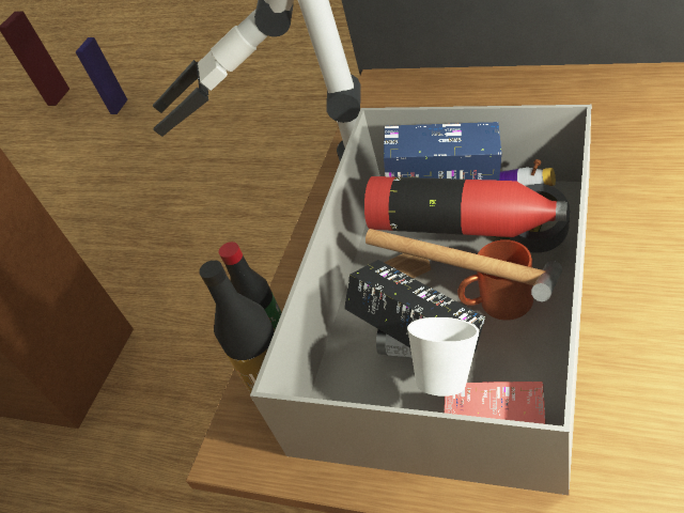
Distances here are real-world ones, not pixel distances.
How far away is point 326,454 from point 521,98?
0.87 meters

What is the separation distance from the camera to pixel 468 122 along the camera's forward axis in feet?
4.14

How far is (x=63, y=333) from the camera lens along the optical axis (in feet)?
6.89

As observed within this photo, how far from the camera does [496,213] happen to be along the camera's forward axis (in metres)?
1.09

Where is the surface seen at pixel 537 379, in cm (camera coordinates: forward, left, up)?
(105.0, -28.6, -18.1)

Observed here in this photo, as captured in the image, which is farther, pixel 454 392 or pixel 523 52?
pixel 523 52

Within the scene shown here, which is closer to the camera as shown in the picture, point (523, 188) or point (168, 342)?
point (523, 188)

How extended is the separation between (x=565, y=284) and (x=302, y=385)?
0.45 m

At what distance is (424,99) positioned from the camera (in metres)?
1.57

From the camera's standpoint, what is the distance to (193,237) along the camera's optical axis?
104.06 inches

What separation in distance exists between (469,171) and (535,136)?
0.494 ft

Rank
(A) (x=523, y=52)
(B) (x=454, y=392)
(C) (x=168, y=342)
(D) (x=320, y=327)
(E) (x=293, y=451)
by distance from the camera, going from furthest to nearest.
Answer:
(C) (x=168, y=342)
(A) (x=523, y=52)
(D) (x=320, y=327)
(E) (x=293, y=451)
(B) (x=454, y=392)

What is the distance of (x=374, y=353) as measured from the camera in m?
1.15

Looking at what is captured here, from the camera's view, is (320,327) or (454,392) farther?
(320,327)

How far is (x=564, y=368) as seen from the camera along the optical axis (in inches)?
41.42

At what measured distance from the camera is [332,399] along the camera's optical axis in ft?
3.64

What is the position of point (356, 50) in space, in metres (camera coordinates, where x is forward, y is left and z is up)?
(1.667, -0.034, 0.474)

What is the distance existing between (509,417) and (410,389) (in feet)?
0.63

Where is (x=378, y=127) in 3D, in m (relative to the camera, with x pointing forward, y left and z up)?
(1.326, -0.068, 0.236)

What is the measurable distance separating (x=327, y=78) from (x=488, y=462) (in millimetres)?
746

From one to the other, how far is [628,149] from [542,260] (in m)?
0.32

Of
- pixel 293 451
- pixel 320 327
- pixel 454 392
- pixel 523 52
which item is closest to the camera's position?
pixel 454 392

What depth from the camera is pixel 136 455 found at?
6.807ft
